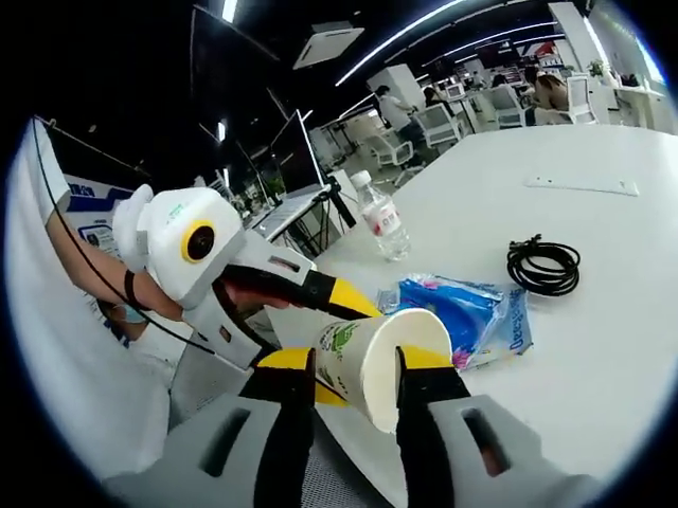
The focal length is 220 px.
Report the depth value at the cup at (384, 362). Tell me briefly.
The depth of the cup at (384, 362) is 0.097 metres.

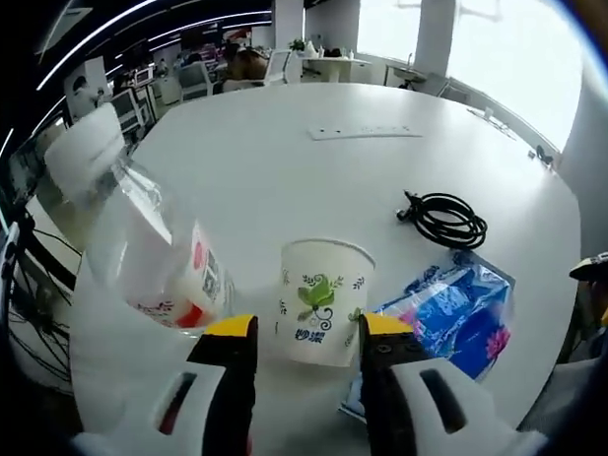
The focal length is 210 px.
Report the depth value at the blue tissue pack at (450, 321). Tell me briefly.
The depth of the blue tissue pack at (450, 321) is 0.117 metres.

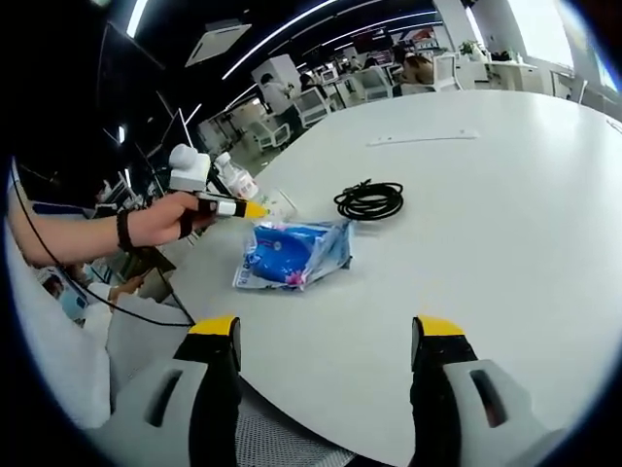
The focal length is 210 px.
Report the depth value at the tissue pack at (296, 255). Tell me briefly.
The depth of the tissue pack at (296, 255) is 0.288 metres.

